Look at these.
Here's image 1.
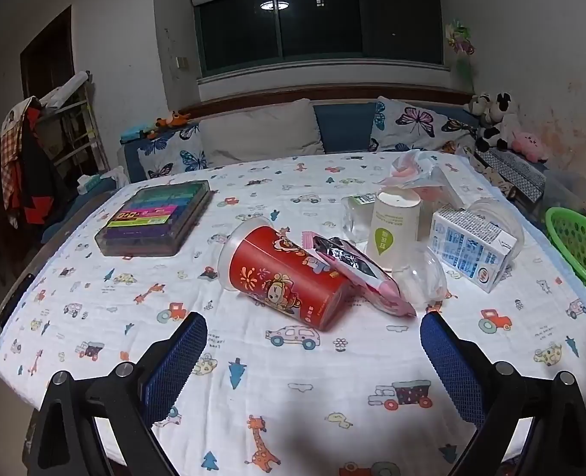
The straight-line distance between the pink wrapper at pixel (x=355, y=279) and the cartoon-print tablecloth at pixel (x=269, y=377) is 0.121 m.
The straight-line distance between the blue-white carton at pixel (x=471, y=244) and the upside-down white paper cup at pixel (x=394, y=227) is 0.095 m.
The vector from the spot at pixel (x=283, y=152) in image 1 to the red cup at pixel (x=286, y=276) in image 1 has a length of 1.081 m.
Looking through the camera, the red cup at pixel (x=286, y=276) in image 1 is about 0.237 m away.
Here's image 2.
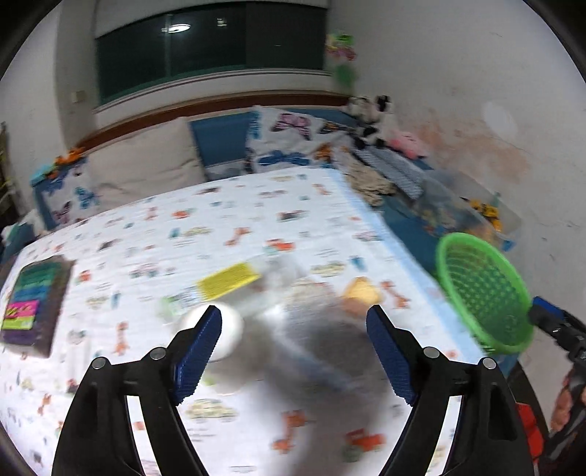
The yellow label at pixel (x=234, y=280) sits 0.229 m from the camera.
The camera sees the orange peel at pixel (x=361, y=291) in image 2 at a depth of 0.263 m.
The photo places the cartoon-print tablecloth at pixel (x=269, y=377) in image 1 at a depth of 0.216 m.
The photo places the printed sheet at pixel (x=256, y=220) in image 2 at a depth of 0.394 m.
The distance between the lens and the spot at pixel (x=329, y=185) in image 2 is 0.500 m.
